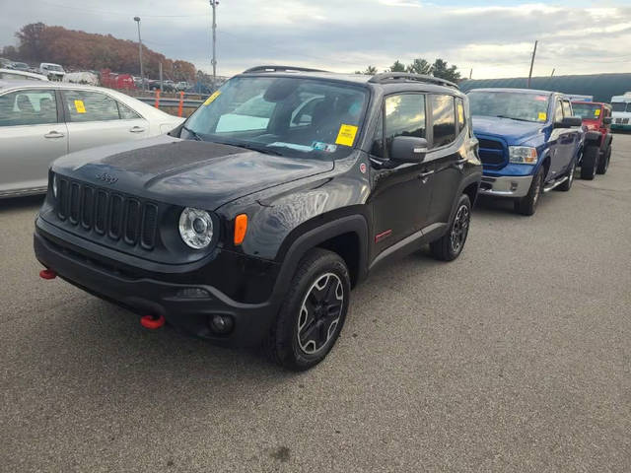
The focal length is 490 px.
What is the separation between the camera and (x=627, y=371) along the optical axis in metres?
3.38

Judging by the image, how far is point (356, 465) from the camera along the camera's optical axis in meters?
2.35

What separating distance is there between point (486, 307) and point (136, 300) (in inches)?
118

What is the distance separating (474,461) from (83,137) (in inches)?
229

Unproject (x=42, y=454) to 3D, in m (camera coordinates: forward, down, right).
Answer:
(2.26, 1.01, -1.27)

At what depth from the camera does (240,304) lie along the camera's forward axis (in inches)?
97.3

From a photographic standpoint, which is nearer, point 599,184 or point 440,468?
point 440,468

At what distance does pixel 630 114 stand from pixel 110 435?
3952 centimetres

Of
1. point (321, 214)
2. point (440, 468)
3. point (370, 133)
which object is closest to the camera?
point (440, 468)

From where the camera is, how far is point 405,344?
139 inches

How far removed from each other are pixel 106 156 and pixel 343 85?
173 centimetres

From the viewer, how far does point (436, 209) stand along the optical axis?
4.50 meters

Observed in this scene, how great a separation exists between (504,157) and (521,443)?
18.8ft

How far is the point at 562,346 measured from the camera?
12.0 ft

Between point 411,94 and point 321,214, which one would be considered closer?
point 321,214

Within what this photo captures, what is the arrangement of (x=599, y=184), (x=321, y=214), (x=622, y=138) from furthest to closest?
1. (x=622, y=138)
2. (x=599, y=184)
3. (x=321, y=214)

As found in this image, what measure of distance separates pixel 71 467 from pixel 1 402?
0.69 metres

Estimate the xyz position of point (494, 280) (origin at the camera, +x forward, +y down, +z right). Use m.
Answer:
(4.93, 0.44, 1.81)

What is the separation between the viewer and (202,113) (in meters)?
4.04

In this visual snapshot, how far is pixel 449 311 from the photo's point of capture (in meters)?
4.13

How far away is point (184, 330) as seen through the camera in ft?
8.09

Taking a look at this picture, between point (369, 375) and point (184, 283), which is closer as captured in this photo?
point (184, 283)

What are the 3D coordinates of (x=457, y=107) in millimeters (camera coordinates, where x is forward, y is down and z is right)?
(4910, -1297, 1436)
